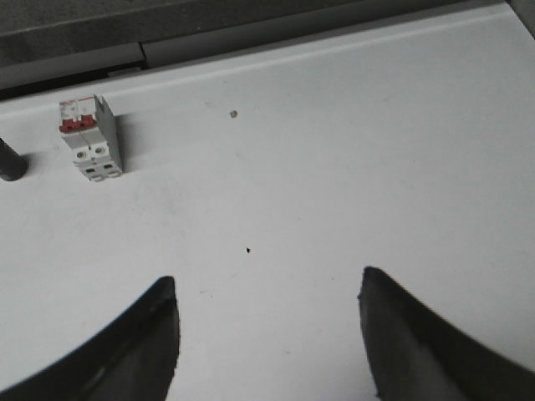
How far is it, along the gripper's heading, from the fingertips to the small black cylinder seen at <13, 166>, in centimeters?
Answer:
Close to 30.3 cm.
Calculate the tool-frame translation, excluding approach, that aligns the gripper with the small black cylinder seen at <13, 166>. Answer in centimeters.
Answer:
The gripper should go 26.0 cm left and 5.4 cm down.
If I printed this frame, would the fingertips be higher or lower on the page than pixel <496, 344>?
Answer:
In the frame, the fingertips appear higher than pixel <496, 344>.
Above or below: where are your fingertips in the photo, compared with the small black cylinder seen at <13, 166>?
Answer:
The fingertips appear below the small black cylinder seen at <13, 166> in the photo.
